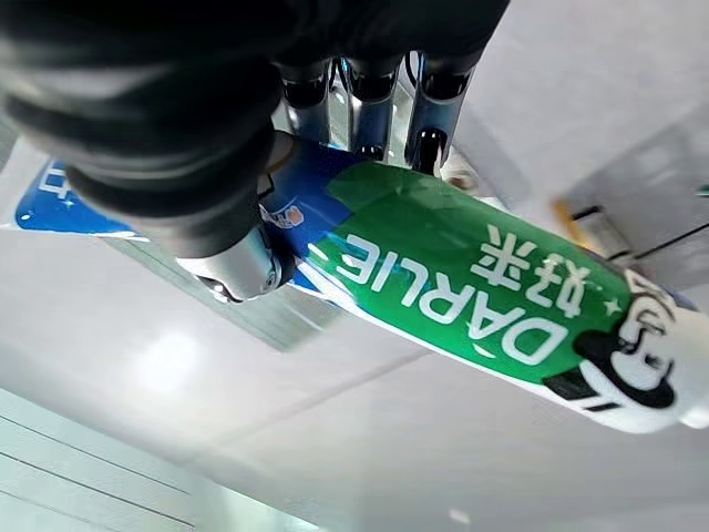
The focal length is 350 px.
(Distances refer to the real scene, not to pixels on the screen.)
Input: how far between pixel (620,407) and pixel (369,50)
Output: Somewhere around 4.4 inches.
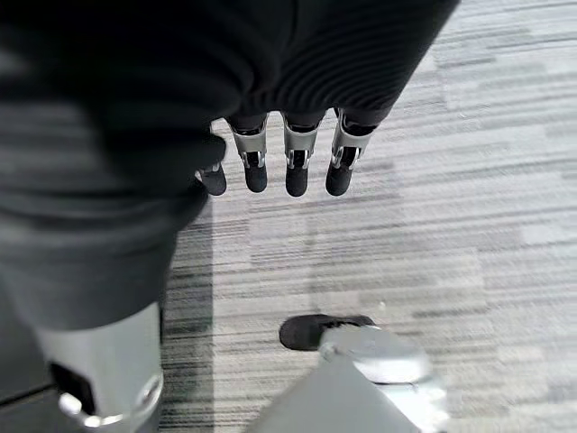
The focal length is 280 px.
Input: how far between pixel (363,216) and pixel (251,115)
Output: Somewhere around 19.1 inches.
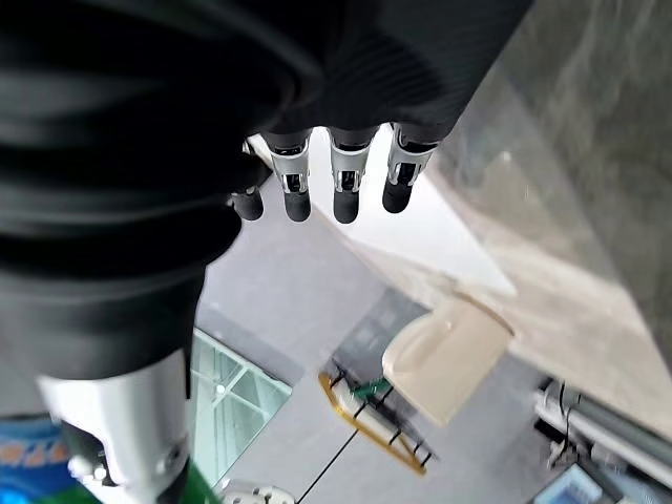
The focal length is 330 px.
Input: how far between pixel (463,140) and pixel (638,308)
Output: Somewhere around 5.8 inches.
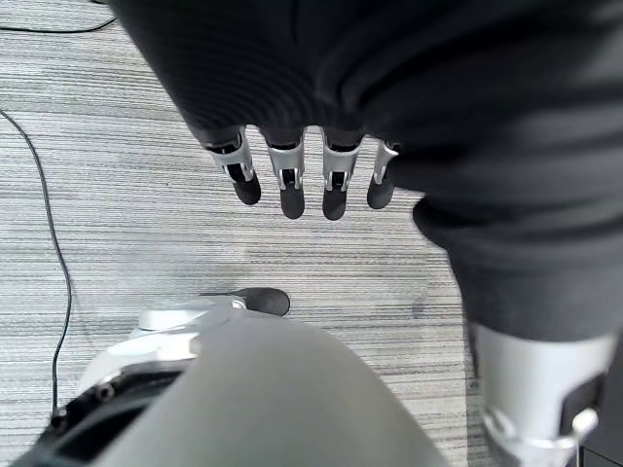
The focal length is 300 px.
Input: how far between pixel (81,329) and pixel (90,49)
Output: Somewhere around 20.4 inches.
